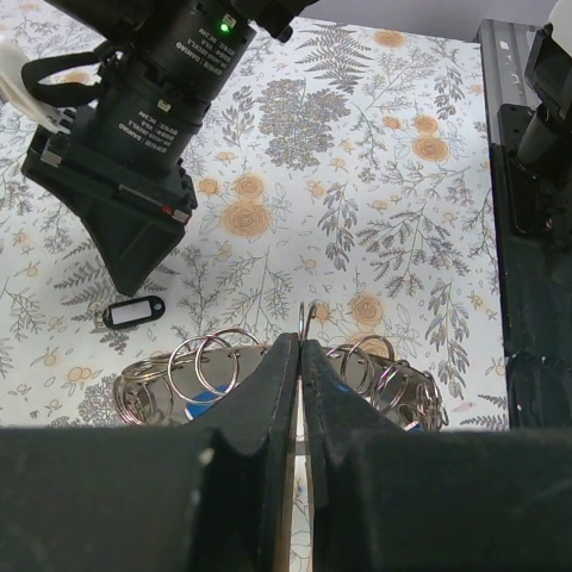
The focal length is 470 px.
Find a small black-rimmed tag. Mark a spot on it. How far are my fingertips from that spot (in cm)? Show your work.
Where the fingertips would meet: at (299, 346), depth ≈ 14.9 cm
Small black-rimmed tag: at (135, 312), depth ≈ 37.5 cm
Forward = object depth - fingertip depth = 37.5 - 14.9 = 22.6 cm
Right of the fingertips ≈ -13.4 cm
Down from the fingertips ≈ 0.0 cm
Straight-line distance = √(forward² + right² + down²) = √(22.6² + (-13.4)² + 0.0²) = 26.3 cm
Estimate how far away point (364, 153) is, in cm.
49.6
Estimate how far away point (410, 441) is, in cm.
3.5
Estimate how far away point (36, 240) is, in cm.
41.0
